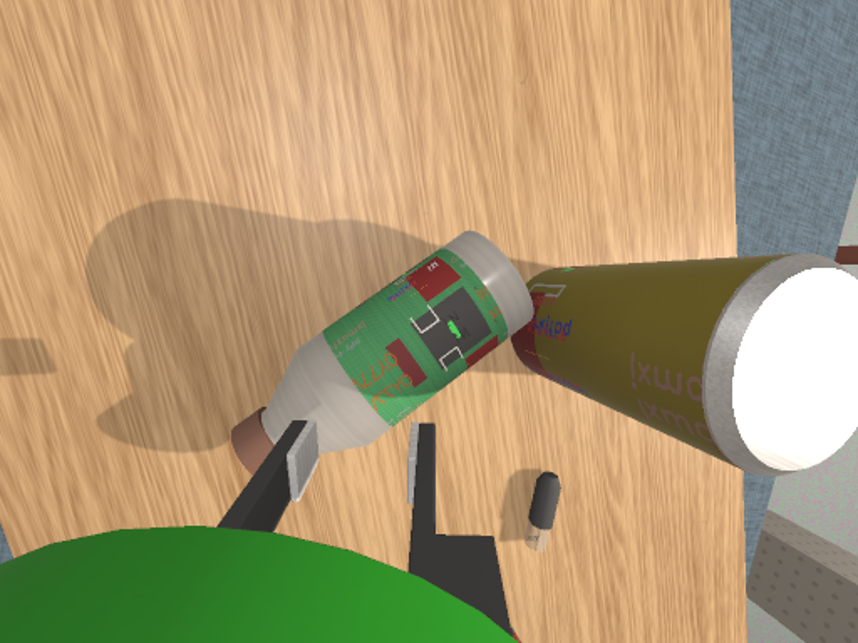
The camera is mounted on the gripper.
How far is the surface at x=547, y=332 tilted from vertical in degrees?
Roughly 0°
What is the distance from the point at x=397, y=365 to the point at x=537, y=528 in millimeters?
Roughly 155 millimeters
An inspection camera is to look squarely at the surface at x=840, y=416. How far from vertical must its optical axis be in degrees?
Roughly 0°
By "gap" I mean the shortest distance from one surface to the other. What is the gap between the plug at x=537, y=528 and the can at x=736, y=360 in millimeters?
Roughly 60 millimeters
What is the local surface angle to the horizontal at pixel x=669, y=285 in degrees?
Roughly 90°
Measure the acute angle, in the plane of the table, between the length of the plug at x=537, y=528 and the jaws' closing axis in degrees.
Roughly 80°
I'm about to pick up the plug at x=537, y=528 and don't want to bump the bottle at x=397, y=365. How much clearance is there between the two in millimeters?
Roughly 98 millimeters
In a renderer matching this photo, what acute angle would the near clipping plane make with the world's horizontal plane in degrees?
Roughly 16°
